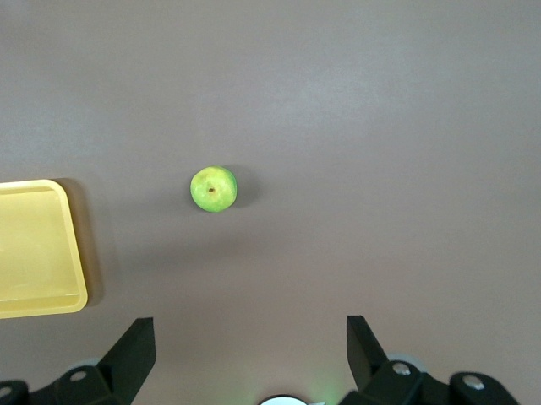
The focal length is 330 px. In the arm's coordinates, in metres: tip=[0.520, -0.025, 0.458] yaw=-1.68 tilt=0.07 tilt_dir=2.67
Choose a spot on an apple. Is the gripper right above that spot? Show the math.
Apple: pixel (213, 189)
Where the gripper would land: (270, 190)
Error right in the picture ≈ -0.095 m
Error up in the picture ≈ 0.013 m
Picture right, in the arm's axes = (cos(yaw), sin(yaw)) = (cos(-1.68), sin(-1.68)) = (-0.109, -0.994)
Picture up, in the arm's axes = (-sin(yaw), cos(yaw)) = (0.994, -0.109)
Move = error right × picture right + error up × picture up = -0.095 × (-0.109, -0.994) + 0.013 × (0.994, -0.109) = (0.023, 0.093) m
New position = tip + move = (0.520, -0.025) + (0.023, 0.093) = (0.543, 0.068) m
Distance to move = √(0.023² + 0.093²) = 0.096 m
Lined up (within 0.02 m)? 0.096 ≥ 0.02, so no
